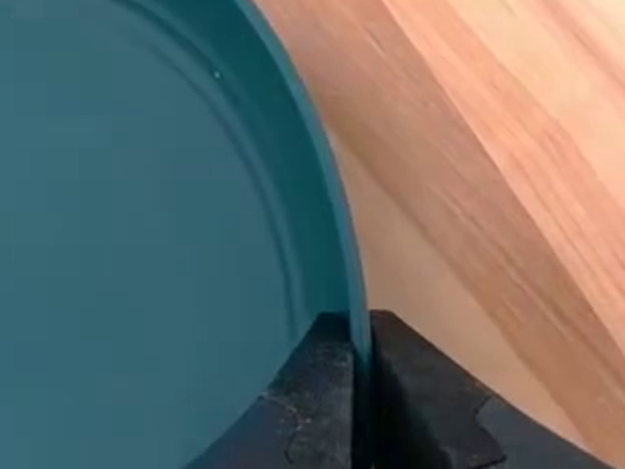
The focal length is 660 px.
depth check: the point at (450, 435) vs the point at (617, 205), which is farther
the point at (617, 205)

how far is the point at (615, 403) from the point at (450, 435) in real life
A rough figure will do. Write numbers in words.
sixty-five millimetres

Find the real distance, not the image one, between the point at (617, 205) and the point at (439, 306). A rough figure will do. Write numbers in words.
thirty-seven millimetres

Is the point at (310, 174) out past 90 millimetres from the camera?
yep

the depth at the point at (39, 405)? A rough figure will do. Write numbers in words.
one hundred thirty-seven millimetres

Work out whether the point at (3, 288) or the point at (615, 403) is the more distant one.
the point at (3, 288)

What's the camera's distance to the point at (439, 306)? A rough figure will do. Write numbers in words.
one hundred twenty-seven millimetres

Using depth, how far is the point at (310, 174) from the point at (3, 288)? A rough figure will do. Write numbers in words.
seventy-six millimetres

